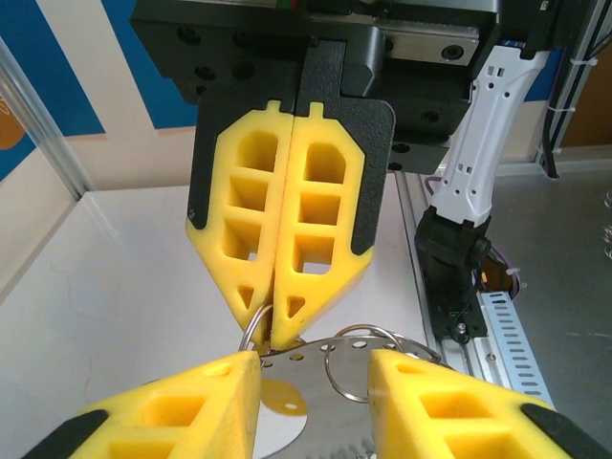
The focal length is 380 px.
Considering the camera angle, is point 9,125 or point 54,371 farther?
point 9,125

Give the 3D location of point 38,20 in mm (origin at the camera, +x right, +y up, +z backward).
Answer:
(-467, 363, -650)

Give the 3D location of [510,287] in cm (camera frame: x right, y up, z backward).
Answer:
(30.3, -8.7, -55.6)

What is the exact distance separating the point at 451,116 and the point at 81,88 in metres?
0.817

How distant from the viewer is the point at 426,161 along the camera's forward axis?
0.468 ft

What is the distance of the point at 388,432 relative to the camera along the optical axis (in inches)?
2.84

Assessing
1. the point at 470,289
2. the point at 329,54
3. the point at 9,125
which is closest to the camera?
the point at 329,54

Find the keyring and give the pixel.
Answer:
(251, 326)

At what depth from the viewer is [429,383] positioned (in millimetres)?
71

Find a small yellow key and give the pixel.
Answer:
[273,400]

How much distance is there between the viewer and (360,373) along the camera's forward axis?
12.9 centimetres

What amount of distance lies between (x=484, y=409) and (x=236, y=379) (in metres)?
0.046

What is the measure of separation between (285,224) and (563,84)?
2.445 feet

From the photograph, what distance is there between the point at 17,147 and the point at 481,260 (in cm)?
86.3

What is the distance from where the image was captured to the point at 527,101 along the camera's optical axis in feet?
2.256

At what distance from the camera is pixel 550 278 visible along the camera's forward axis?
56.2 centimetres

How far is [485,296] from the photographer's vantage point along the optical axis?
0.550 metres

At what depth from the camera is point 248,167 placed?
10.6 cm

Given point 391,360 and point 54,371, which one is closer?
point 391,360
